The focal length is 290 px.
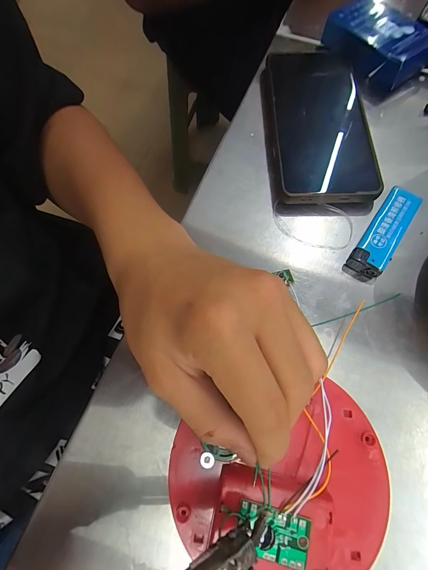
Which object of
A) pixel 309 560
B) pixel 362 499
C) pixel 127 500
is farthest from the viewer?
pixel 127 500

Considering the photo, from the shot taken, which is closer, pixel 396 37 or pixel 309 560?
pixel 309 560

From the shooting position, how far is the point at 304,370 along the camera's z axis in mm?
129

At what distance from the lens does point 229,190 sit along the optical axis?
0.235m

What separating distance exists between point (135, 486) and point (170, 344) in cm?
19.1

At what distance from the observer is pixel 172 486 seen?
0.164 m

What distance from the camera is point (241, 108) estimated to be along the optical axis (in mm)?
266

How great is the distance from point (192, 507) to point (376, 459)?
0.107 metres

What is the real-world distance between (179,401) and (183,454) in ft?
0.178

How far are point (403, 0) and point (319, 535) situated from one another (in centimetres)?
48.0

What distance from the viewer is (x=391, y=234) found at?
0.202 meters

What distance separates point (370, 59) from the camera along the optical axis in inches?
10.07

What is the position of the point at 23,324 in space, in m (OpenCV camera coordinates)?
(-0.174, 0.036, 0.269)

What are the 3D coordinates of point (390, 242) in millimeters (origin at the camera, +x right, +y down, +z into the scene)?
(125, -31, 200)

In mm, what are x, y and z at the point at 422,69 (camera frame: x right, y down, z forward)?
(196, -203, 265)

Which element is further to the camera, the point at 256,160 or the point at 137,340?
the point at 256,160

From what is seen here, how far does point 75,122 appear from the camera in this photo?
10.44 inches

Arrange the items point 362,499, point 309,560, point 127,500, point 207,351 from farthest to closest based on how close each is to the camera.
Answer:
1. point 127,500
2. point 362,499
3. point 309,560
4. point 207,351

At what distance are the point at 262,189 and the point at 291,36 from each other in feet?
0.621

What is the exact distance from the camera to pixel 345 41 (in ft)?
0.878

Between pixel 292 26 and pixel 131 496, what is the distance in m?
0.463

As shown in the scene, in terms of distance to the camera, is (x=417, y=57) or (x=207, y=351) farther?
(x=417, y=57)

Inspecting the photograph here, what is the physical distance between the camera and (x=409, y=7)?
29.6 centimetres
